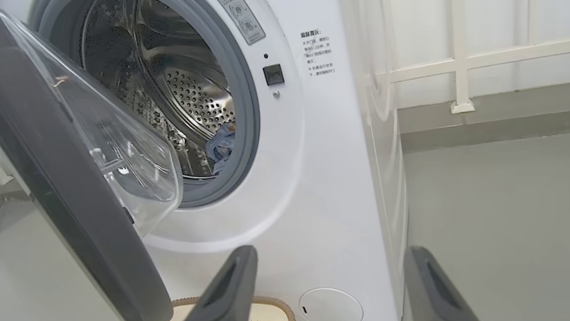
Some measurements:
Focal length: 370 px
How far is the surface at <367, 190> to the surface at <342, 292> (cm)? 18.3 cm
Does the surface at <395, 39> or the surface at <357, 119> sit farther from the camera? the surface at <395, 39>
So which is further, the surface at <441, 218> or the surface at <342, 292>? the surface at <441, 218>
What distance separates the surface at <538, 171> from the camera (cm)? 86.3 cm
Is the surface at <367, 190> set back farther from the camera than the surface at <527, 168>? no
What is the distance between the surface at <441, 218> and the surface at <527, 168>, measured point to point (cm)? 29.8 cm
Distance, the surface at <395, 39> to the surface at <357, 119> (cm)? 72.4 cm
